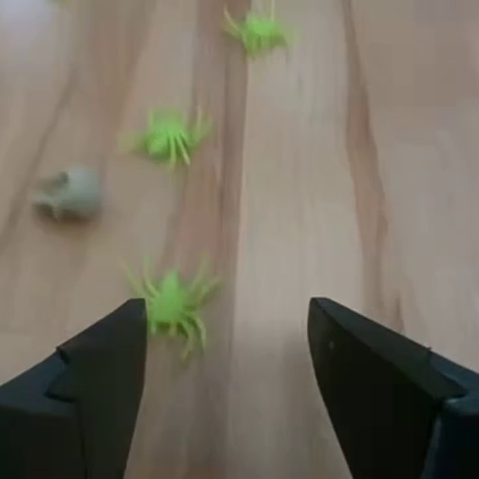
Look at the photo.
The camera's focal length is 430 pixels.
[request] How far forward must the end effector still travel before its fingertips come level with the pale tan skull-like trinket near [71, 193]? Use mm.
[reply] About 29 mm.
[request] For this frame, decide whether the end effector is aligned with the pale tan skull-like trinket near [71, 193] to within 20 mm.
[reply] No.
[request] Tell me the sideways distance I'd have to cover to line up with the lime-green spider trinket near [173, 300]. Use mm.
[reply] Left by 13 mm.
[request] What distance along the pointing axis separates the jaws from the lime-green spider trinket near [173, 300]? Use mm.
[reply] About 13 mm.
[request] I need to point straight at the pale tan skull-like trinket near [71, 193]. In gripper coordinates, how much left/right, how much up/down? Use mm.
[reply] Left by 44 mm; up by 24 mm.
